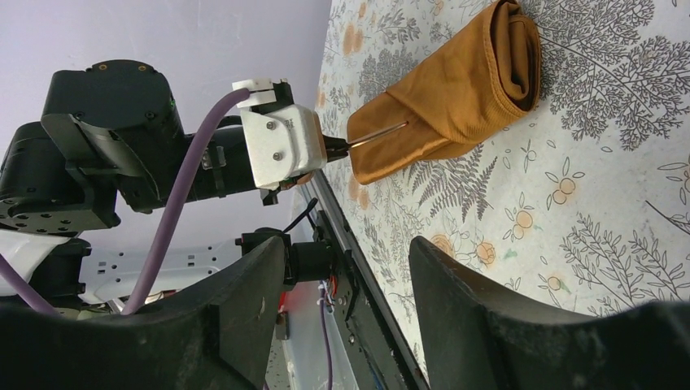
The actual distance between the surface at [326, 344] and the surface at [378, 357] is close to 181 millimeters.
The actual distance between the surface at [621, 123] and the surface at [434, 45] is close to 188 millimeters.
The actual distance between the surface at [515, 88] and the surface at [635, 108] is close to 57 millimeters.
